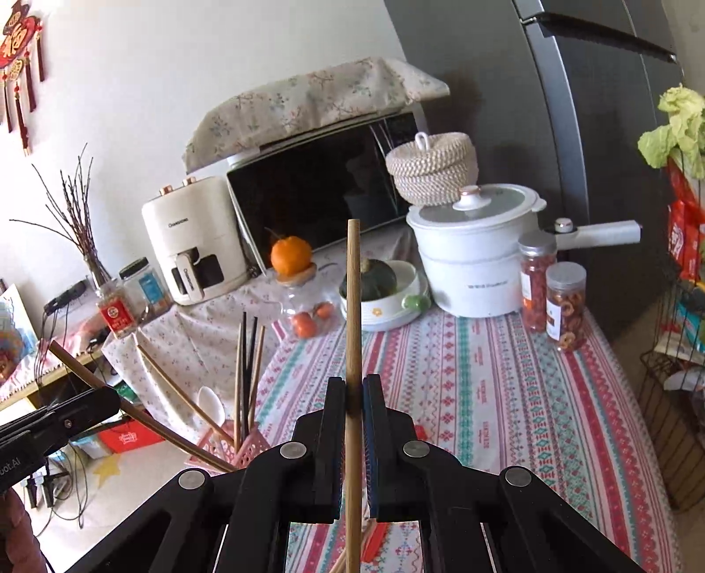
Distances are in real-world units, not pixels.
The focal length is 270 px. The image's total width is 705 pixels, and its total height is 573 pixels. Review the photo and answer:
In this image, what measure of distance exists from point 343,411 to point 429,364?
41.4 cm

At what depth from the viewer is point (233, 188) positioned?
642 mm

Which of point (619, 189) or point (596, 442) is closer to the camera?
point (596, 442)

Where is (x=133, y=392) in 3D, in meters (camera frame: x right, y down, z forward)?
(-0.647, 0.282, 0.763)

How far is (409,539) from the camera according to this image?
25.8cm

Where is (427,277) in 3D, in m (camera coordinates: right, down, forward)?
(0.137, -0.034, 0.593)

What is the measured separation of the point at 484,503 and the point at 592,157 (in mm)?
693

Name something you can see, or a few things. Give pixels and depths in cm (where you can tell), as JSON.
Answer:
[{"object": "red spoon", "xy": [378, 536], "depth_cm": 27.0}, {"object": "single pale wooden chopstick", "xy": [353, 300]}, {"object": "white spoon", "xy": [210, 403], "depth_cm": 35.3}, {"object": "pink basket", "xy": [218, 445], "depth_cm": 35.2}]

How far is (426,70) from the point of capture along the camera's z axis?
31.80 inches

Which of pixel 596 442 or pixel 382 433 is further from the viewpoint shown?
pixel 596 442

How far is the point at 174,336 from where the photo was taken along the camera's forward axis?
30.04 inches

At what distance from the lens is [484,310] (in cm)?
51.5

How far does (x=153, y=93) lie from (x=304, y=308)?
2.840 feet

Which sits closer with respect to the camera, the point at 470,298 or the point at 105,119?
the point at 470,298

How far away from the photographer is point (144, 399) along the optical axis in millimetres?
767

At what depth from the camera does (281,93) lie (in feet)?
1.890

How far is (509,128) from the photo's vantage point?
2.070 ft

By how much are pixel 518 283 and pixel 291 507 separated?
0.504 m
